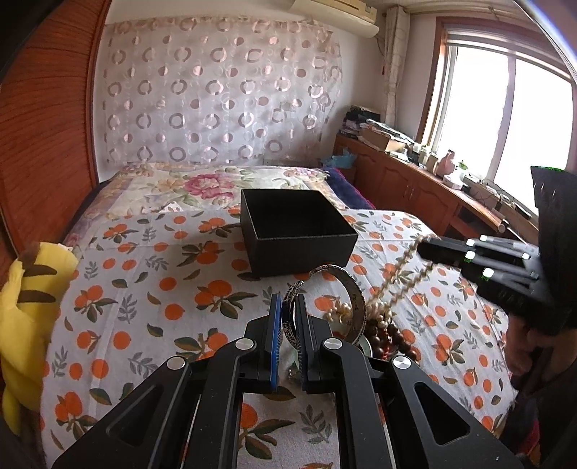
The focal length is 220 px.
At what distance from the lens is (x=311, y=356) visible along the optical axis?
0.073 meters

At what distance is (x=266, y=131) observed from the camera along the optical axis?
1921mm

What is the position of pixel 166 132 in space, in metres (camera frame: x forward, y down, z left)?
(1.589, -1.020, 1.100)

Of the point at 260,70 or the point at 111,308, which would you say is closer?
the point at 111,308

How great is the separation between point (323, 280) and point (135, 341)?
0.227 metres

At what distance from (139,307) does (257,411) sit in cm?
15.8

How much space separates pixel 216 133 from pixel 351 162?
1.276m

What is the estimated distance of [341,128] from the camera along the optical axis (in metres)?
2.098

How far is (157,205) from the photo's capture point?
0.844 m

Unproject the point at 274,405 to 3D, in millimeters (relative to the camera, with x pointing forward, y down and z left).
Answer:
(146, 130, 11)

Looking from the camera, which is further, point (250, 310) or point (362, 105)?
point (362, 105)

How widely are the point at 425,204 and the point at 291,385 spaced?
151.4 cm

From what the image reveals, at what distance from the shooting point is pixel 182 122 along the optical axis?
1594mm

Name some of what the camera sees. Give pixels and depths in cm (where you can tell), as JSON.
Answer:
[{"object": "strand", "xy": [397, 270]}, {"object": "orange-print sheet", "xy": [144, 289], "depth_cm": 21.2}, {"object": "yellow plush toy", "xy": [22, 307]}, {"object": "silver cuff bangle", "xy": [355, 303]}, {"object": "open black box", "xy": [299, 249], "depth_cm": 24.8}]

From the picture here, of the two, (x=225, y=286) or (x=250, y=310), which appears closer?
(x=250, y=310)

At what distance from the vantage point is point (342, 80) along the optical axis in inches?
68.80

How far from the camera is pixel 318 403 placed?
5.98 inches

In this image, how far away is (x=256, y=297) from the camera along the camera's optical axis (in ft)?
0.776
